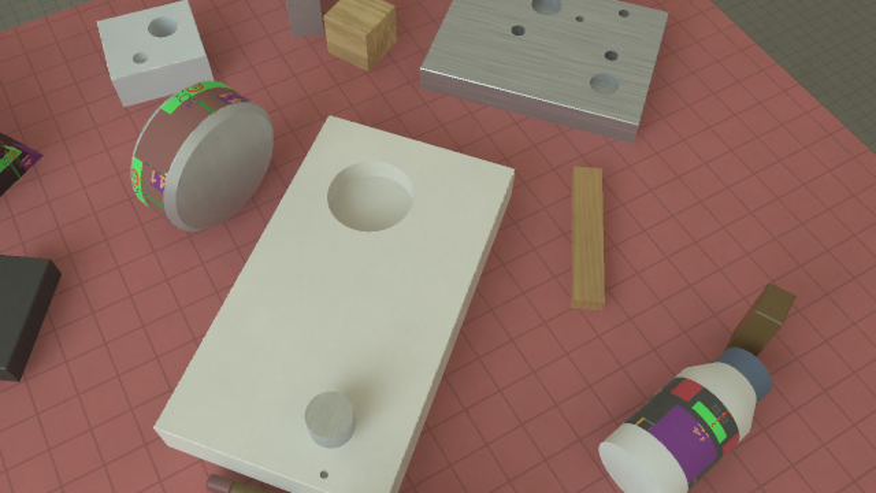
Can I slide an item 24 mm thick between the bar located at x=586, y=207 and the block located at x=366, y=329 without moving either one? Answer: Yes
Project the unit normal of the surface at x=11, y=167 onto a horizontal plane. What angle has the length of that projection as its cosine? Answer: 0°
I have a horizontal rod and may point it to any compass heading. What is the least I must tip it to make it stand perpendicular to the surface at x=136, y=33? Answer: 90°
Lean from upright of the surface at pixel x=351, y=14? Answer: 90°
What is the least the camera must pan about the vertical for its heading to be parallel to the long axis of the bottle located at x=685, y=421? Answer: 49°
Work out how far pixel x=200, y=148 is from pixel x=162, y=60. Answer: 132 mm
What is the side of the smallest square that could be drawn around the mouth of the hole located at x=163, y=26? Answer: 20 mm
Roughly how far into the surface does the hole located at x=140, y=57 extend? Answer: 6 mm
